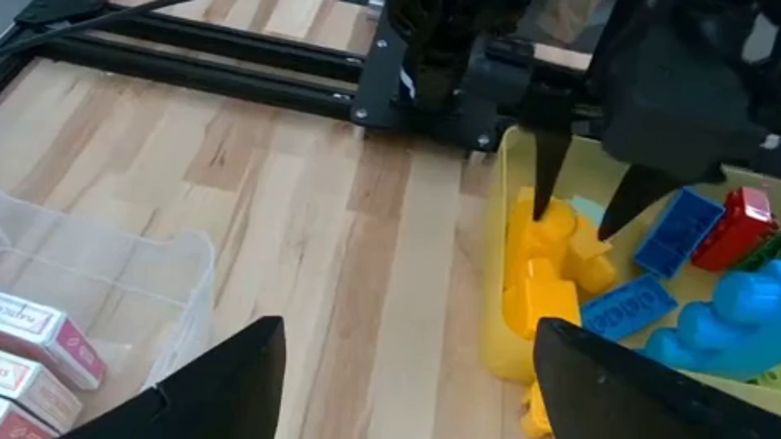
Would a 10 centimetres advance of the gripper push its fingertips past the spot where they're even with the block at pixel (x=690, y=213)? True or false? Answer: false
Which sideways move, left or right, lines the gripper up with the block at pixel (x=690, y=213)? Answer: right
